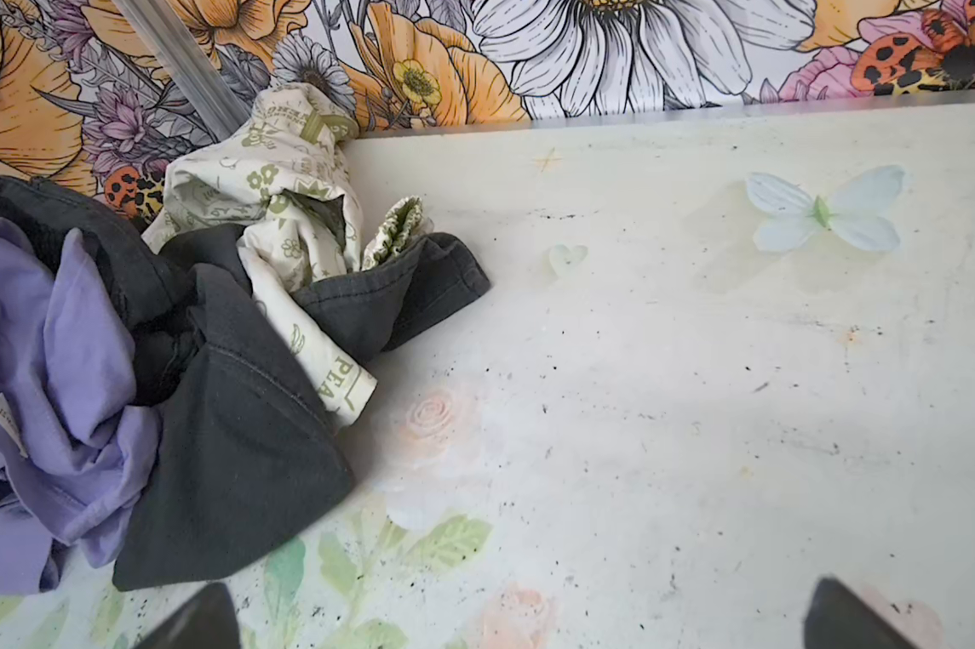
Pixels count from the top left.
Question: The black garment @ (x=249, y=474) stays where it is. Does the cloth @ (x=33, y=378) need to be moved left or right to reach it?
Answer: right

Question: If the gripper moves 15 centimetres forward, will its fingertips overshoot the cloth @ (x=33, y=378)? Answer yes or no.
Answer: no

Question: gripper goes 55 centimetres forward, fingertips short of the black garment @ (x=249, y=474)? Answer yes or no.
Answer: no

